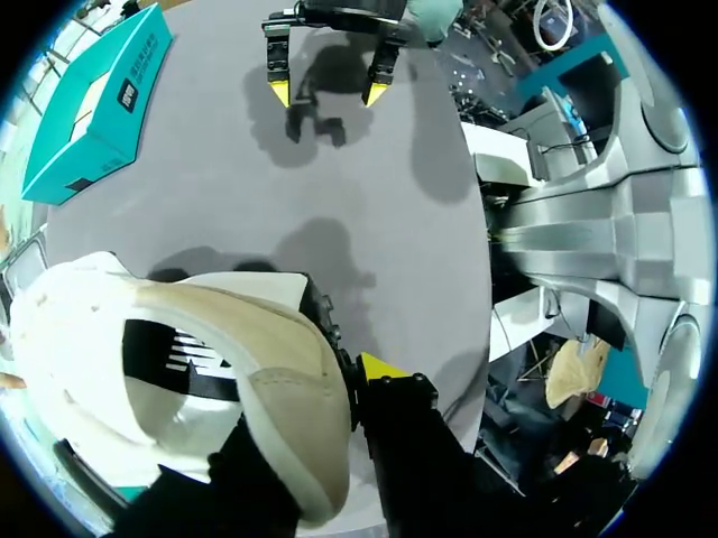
The z-distance from the camera to the spot at pixel <413, 240> is 14.2in.
The spot at pixel <467, 378> is at a depth of 15.7in.
Relative to the camera, the spot at pixel <432, 149> is deeper than the spot at pixel <252, 119> by 2.7in.
In terms of distance to the camera, between the spot at pixel <155, 229> and the spot at pixel <447, 393> the larger belongs to the spot at pixel <447, 393>.
The spot at pixel <375, 137> has a depth from the camera of 13.4in.
Taking depth into account, the spot at pixel <252, 119> and the spot at pixel <467, 378> are 23.8in apart.
